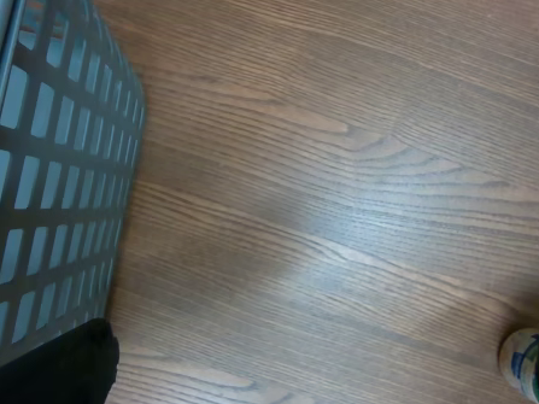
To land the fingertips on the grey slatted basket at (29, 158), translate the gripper 13.0 centimeters left, 1.1 centimeters up and 10.1 centimeters forward.
